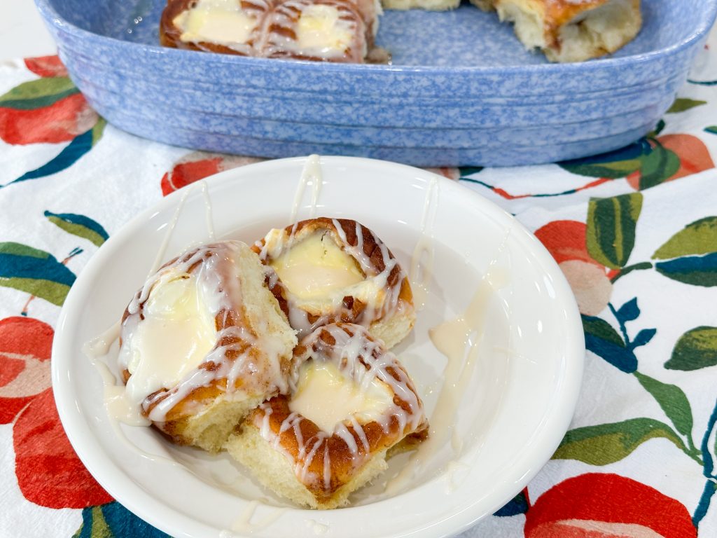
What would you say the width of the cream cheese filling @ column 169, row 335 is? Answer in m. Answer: 0.028m
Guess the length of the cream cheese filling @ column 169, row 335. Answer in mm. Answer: 50mm
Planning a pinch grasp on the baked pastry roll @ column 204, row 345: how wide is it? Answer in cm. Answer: 6.3cm
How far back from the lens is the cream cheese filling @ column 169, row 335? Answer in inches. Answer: 15.2in
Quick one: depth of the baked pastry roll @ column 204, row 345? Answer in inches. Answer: 15.0in
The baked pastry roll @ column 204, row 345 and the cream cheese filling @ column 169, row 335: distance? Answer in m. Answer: 0.015m
